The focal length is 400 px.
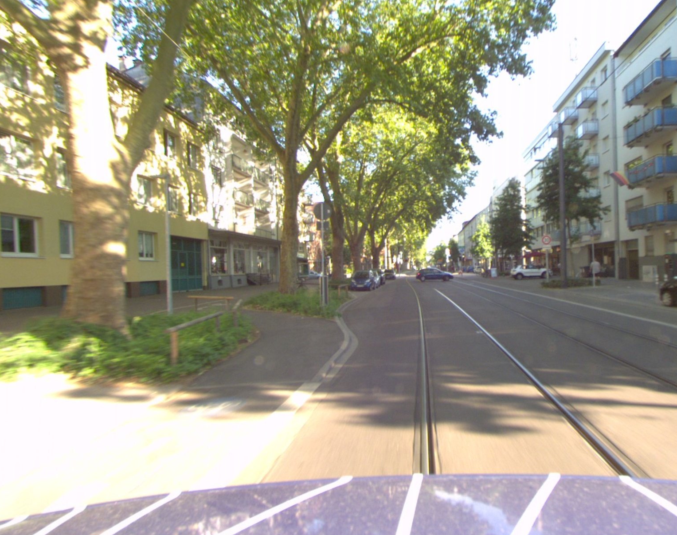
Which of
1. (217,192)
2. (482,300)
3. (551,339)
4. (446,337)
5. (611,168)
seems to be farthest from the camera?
(217,192)

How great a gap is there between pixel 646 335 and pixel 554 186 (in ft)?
68.1

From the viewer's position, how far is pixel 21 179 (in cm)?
2042

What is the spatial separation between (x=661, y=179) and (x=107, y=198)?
84.6 feet

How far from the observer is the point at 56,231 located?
2160cm

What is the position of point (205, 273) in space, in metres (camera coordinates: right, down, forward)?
(-9.83, 0.48, 34.22)

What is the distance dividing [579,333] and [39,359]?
35.1 ft

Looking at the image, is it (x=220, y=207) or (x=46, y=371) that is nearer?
(x=46, y=371)

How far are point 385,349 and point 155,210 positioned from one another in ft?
78.6

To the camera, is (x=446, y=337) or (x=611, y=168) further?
(x=611, y=168)

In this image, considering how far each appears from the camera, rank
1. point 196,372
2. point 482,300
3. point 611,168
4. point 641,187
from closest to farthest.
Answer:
1. point 196,372
2. point 482,300
3. point 641,187
4. point 611,168

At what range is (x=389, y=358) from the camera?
25.1 ft

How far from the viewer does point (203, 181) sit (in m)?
34.0

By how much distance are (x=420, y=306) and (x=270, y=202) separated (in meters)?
32.3

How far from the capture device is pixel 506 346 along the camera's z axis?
7917mm

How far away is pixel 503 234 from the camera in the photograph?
4291 centimetres

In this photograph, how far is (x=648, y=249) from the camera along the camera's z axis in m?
23.4

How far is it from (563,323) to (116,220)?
437 inches

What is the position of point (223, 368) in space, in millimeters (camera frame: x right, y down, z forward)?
(-1972, 1853, 7902)

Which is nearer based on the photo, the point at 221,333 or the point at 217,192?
the point at 221,333

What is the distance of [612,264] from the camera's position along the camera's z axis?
28720 millimetres

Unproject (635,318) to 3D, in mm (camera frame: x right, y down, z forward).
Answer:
(9267, 1590, 10972)

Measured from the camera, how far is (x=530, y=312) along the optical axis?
13.2 metres
